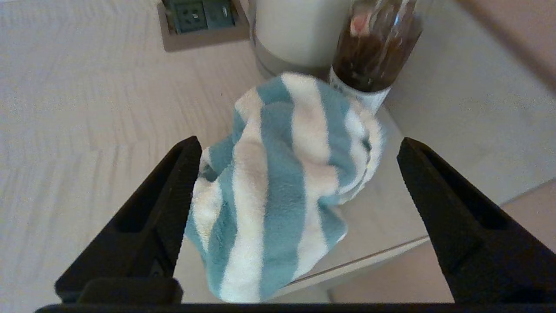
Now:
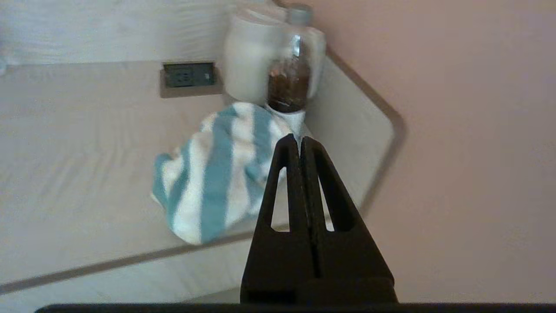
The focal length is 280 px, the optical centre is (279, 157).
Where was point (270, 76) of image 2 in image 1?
[347, 32]
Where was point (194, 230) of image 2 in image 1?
[251, 299]
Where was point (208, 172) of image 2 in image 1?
[269, 226]
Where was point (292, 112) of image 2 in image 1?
[376, 92]
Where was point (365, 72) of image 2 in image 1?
[526, 23]
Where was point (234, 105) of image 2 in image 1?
[284, 78]
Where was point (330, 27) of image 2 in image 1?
out of view
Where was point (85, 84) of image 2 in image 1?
[57, 36]
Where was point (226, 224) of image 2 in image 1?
[293, 279]
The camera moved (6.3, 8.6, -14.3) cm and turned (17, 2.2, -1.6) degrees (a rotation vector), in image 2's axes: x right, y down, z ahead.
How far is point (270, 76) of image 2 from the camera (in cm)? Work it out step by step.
In image 1: (347, 32)
Lens distortion: small
Without the rotation = (347, 32) rotated by (-17, -2.2, 1.6) degrees = (333, 125)
Disparity in x = 333 - 270 = 63 px
Pixels from centre = 333 - 279 = 54 px
Depth = (focal length × move right - pixels from centre × move ahead) / disparity = (280 × 6.3 - 54 × (-14.3)) / 63 = (1764 - (-772.2)) / 63 = 2536.2 / 63 = 40.3 cm
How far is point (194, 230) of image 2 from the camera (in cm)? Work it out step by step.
In image 1: (251, 299)
Lens distortion: small
Without the rotation = (251, 299) rotated by (-17, -2.2, 1.6) degrees = (226, 426)
Disparity in y = 426 - 230 = 196 px
Pixels from centre = 426 - 157 = 269 px
Depth = (focal length × move down - pixels from centre × move ahead) / disparity = (280 × 8.6 - 269 × (-14.3)) / 196 = (2408 - (-3846.7)) / 196 = 6254.7 / 196 = 31.9 cm
